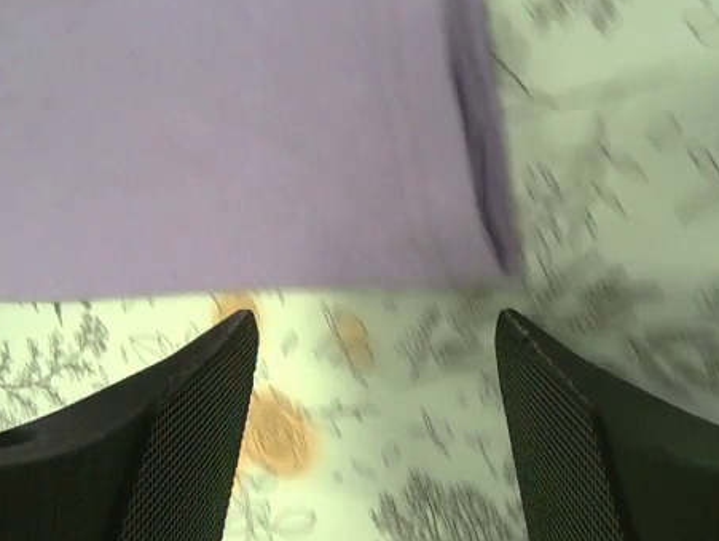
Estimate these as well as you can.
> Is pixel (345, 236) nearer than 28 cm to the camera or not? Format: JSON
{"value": true}
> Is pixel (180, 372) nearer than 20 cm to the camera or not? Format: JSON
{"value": true}
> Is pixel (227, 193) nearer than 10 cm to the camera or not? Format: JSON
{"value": false}
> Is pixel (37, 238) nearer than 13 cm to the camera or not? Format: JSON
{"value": false}
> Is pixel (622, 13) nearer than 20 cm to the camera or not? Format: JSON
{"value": true}
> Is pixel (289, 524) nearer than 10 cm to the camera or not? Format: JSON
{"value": false}
